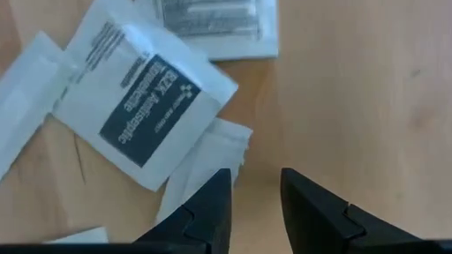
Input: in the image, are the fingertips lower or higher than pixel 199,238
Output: higher
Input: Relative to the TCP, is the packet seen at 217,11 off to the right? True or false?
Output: false
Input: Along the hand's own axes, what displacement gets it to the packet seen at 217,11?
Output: left by 0.017 m, up by 0.061 m and forward by 0.015 m
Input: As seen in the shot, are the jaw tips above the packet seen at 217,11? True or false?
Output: false
